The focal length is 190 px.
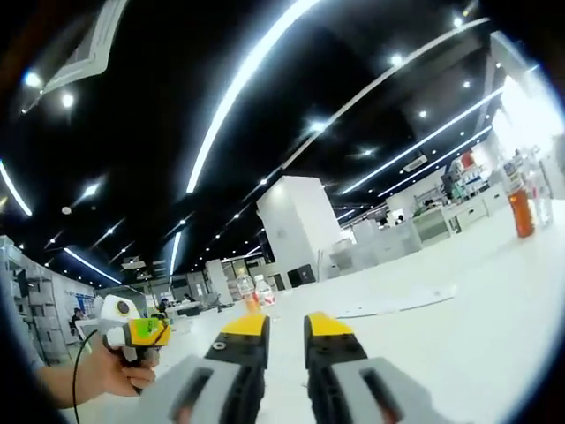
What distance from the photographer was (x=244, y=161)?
118.31 inches

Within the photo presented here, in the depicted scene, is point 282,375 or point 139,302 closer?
point 282,375

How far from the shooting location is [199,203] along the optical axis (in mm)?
3575

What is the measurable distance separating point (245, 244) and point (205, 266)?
5.689 feet

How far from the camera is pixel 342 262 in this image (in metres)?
2.599

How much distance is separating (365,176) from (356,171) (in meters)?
0.412

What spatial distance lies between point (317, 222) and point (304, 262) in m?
0.800

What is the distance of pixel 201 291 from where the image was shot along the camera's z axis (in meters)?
5.319

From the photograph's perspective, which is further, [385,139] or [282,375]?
[385,139]

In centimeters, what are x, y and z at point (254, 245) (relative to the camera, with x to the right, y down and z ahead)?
(-85.5, 55.2, 519.4)

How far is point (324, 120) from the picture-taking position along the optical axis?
8.401 feet

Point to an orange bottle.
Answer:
(521,212)

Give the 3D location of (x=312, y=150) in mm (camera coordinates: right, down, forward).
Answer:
(528, -1416, 3291)

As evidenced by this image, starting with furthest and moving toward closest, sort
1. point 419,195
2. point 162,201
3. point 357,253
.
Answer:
point 419,195 → point 162,201 → point 357,253

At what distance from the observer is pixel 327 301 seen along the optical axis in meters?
0.636

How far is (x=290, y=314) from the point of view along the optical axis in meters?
0.637

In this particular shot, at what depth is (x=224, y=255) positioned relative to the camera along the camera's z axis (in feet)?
18.303

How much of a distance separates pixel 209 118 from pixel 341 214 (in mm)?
4210
